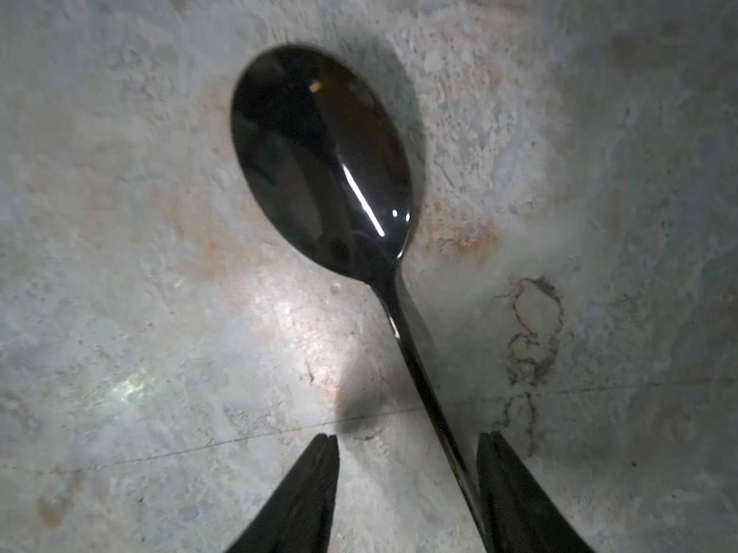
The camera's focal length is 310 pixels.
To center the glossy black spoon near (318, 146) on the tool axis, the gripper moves 0.021 m to the left and 0.080 m up.
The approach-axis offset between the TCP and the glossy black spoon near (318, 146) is 0.018 m.
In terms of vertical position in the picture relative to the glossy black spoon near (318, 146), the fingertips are further down.
